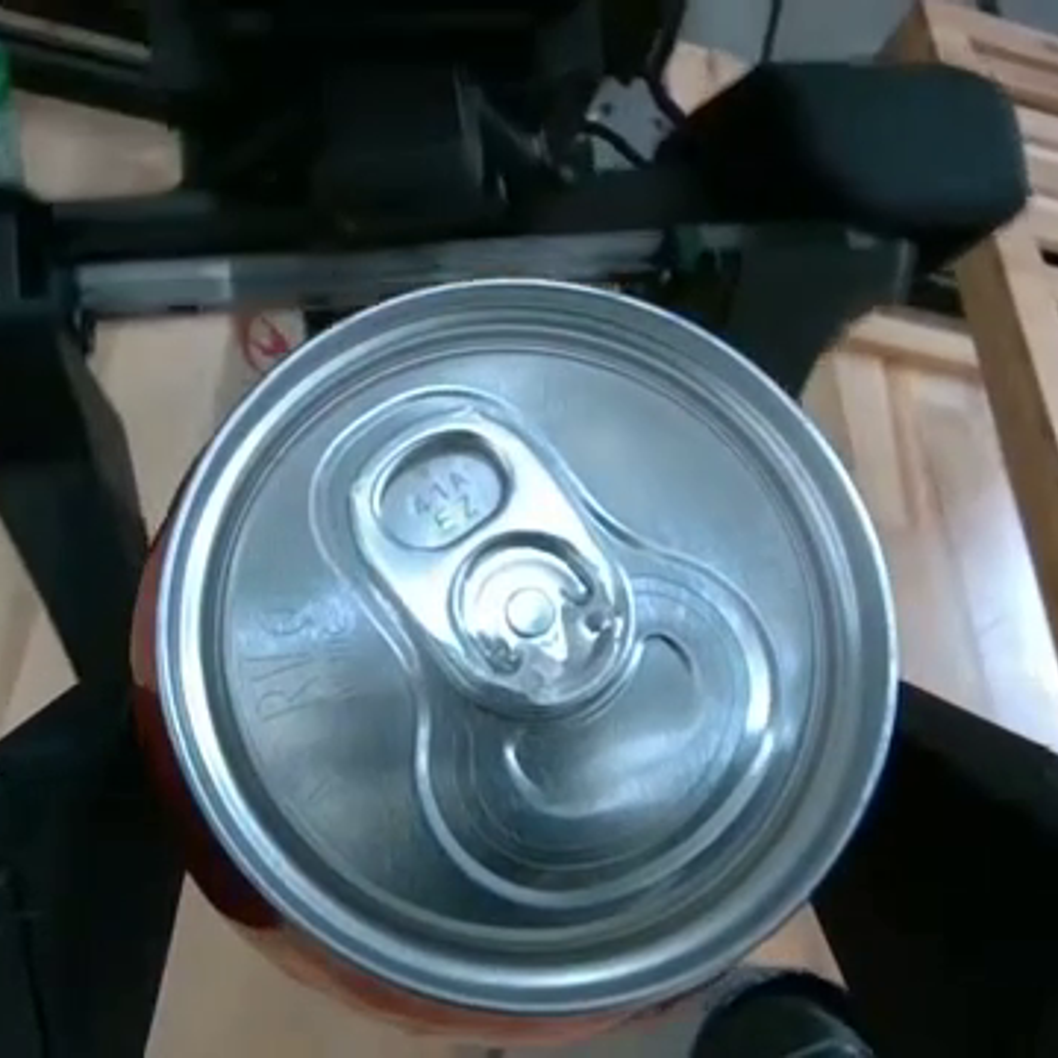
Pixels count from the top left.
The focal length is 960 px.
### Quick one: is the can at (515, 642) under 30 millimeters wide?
no

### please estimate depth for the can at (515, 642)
6.9 centimeters

